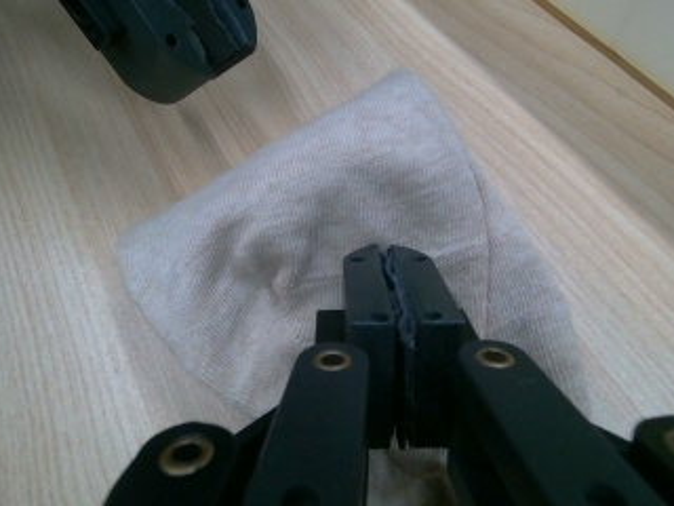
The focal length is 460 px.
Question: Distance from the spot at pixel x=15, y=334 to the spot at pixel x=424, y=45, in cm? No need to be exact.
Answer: 16

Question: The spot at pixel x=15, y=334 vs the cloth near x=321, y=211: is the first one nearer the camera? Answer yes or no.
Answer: no

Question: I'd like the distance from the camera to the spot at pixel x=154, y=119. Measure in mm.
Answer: 159

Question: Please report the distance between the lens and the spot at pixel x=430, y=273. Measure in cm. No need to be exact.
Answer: 8

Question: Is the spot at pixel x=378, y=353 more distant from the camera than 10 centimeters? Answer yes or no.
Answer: no

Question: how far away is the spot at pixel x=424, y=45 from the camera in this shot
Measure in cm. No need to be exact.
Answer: 17

